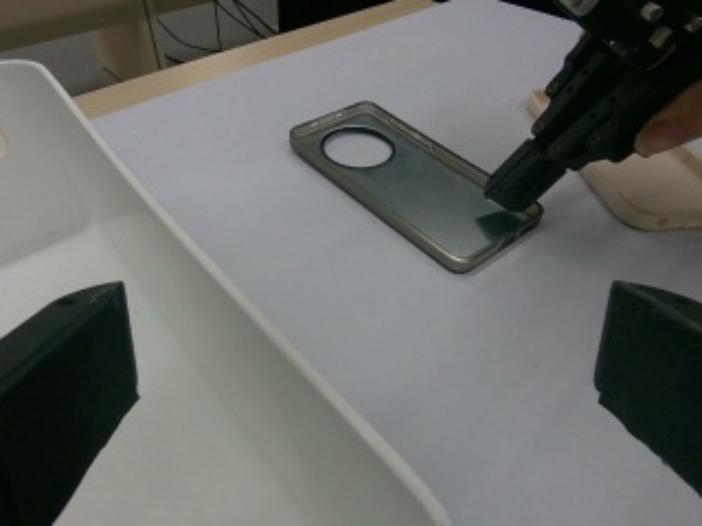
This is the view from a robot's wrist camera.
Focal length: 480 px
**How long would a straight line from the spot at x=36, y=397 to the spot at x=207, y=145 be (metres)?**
Roughly 0.30 metres

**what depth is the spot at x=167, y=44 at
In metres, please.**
Roughly 2.02 metres

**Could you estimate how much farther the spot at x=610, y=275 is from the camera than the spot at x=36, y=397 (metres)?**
Roughly 0.20 metres

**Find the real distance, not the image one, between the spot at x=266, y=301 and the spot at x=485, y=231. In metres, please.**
Roughly 0.13 metres

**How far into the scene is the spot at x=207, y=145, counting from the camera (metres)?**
Roughly 0.34 metres

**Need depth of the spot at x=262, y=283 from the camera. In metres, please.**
Roughly 0.24 metres

